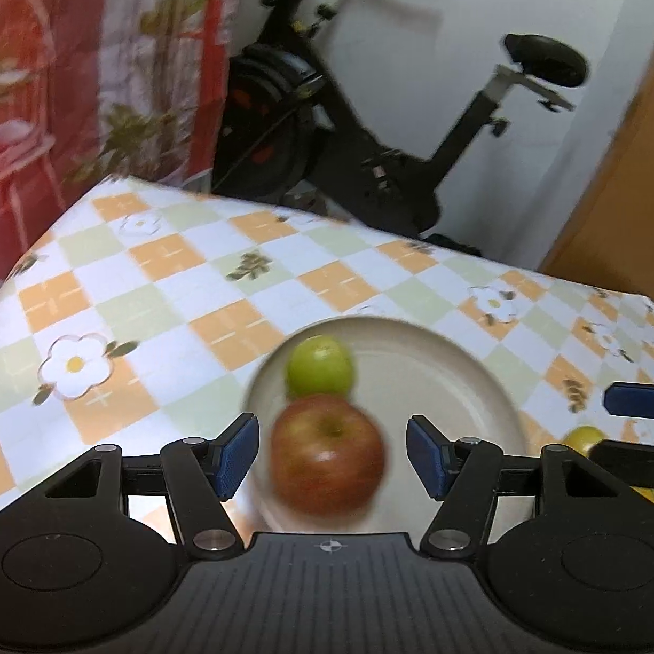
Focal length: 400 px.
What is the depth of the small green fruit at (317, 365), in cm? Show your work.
True size ≈ 4.1 cm
Edges: (285, 366), (354, 365)
Size in pixels = √((354 − 285)² + (366 − 365)²) = 69 px
Depth = focal length × true size ÷ size in pixels = 400 × 4.1 ÷ 69 = 23.8 cm
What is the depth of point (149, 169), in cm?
80.6
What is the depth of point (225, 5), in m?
0.679
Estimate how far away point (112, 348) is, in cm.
24.7
